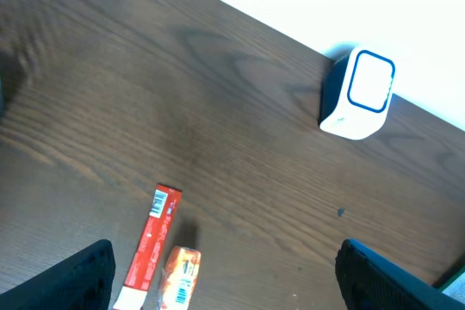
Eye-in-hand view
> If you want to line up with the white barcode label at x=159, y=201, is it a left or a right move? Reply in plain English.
Aligning the TCP with the white barcode label at x=159, y=201 requires a shift to the left.
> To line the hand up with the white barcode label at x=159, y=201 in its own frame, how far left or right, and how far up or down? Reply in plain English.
The in-plane displacement from the gripper axis to the white barcode label at x=159, y=201 amounts to 7.7 cm to the left and 13.4 cm down.
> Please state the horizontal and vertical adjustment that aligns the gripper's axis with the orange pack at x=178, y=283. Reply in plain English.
Aligning the claw with the orange pack at x=178, y=283 in the gripper's own frame takes 4.5 cm to the left and 17.9 cm down.
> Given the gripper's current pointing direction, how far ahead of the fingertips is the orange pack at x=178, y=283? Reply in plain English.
In the pointing direction, the distance still to close between the jaws and the orange pack at x=178, y=283 is 13.3 cm.
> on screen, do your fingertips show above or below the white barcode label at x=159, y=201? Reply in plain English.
The fingertips appear below the white barcode label at x=159, y=201 in the image.
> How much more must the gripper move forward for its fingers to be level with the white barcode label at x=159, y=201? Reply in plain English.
The approach-axis offset between the TCP and the white barcode label at x=159, y=201 is 21.7 cm.
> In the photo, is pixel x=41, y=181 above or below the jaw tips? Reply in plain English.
In the photo, pixel x=41, y=181 is above the jaw tips.
